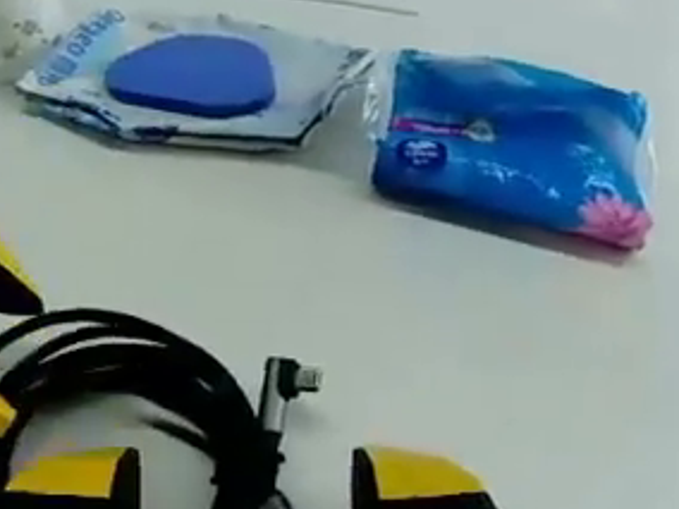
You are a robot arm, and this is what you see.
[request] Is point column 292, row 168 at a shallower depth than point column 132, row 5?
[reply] Yep
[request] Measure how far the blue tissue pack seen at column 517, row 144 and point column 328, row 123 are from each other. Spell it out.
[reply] One hundred four millimetres
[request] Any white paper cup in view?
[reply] Nope
